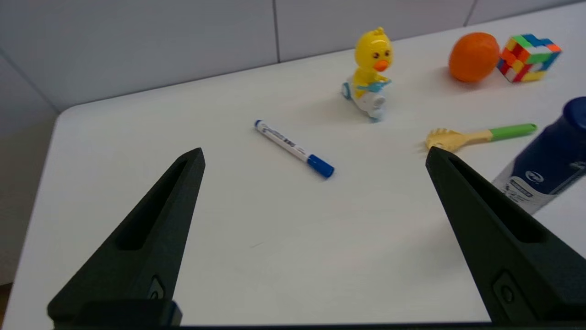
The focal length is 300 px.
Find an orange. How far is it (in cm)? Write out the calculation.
Position in the image: (474, 52)
Edge pixels: (474, 32), (474, 81)
Size in pixels = 81 - 32 = 49 px
Physical size ≈ 7.7 cm
Distance = focal length × physical size / size in pixels = 300 × 7.7 / 49 = 47.1 cm
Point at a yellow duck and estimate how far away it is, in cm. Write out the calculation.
Position in the image: (373, 53)
Edge pixels: (356, 61), (390, 64)
Size in pixels = √((390 - 356)² + (64 - 61)²) = 34 px
Physical size ≈ 4.8 cm
Distance = focal length × physical size / size in pixels = 300 × 4.8 / 34 = 42.4 cm
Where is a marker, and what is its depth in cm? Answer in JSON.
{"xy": [322, 167], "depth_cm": 40.2}
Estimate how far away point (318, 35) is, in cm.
54.9
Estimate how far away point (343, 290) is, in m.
0.322
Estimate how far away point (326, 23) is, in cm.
53.2
